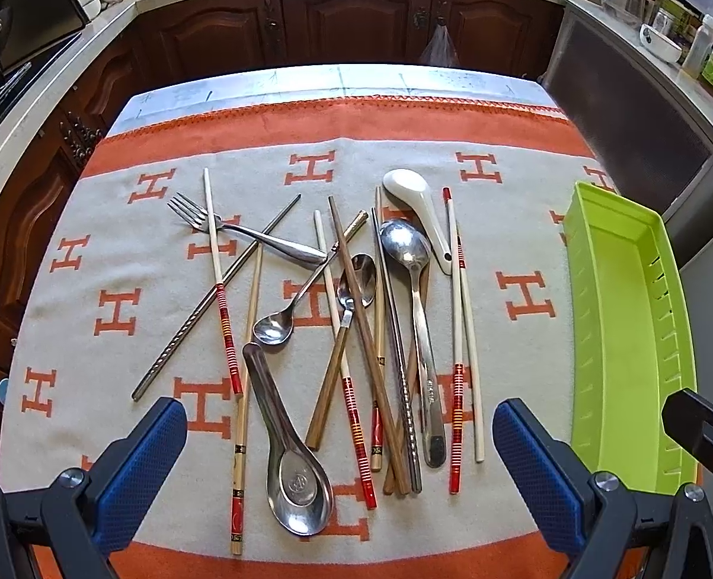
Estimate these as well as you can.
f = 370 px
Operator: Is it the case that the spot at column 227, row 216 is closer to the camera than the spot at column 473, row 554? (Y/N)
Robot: N
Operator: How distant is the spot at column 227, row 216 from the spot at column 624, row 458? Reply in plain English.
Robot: Best guess: 15.8 inches.
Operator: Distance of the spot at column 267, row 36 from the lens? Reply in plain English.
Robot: Its depth is about 28.1 inches.
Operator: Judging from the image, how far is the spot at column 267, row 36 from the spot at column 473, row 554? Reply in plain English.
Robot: About 39.2 inches apart.
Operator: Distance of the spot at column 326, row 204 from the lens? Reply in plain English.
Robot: About 12.6 inches from the camera.
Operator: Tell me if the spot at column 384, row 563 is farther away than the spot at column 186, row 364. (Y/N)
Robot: N
